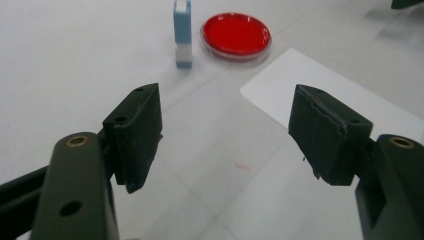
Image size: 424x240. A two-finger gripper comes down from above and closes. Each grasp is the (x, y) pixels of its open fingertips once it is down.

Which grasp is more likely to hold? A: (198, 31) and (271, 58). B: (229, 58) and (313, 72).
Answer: A

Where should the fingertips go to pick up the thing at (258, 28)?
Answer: [[196, 35], [274, 49]]

